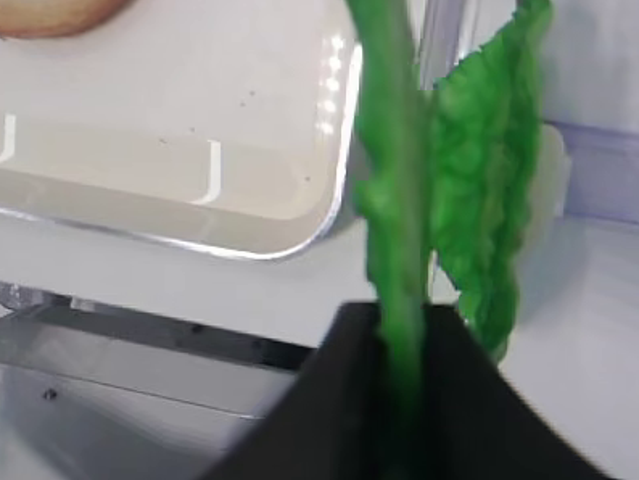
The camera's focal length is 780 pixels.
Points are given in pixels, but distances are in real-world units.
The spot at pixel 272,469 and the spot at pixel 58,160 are 26.7 cm apart.
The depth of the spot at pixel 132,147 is 31.0 cm.
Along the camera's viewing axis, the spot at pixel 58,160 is 31.9 cm out.
